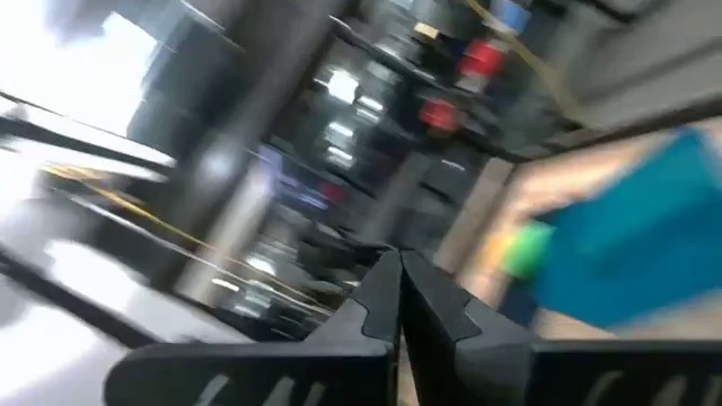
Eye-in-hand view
Query: How far does the arm still need to advance before the fingertips are even with the tub at (643, 248)? Use inches. No need to be exact. Digits only.
Result: 9
Query: How far do the fingertips need to slide left or right to match up with the tub at (643, 248)? Use inches. No need to be exact.
Result: right: 11
